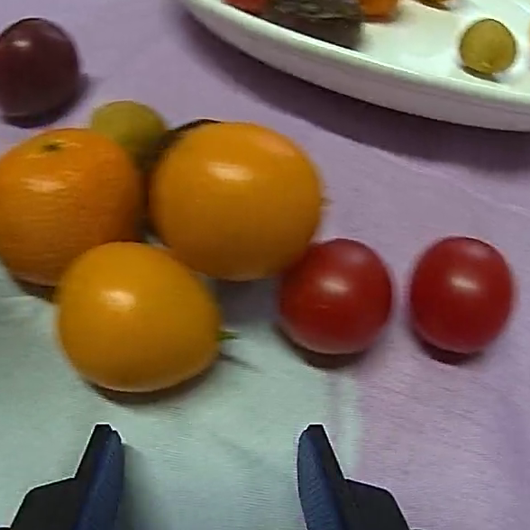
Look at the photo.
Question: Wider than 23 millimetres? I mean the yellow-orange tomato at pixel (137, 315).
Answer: Yes

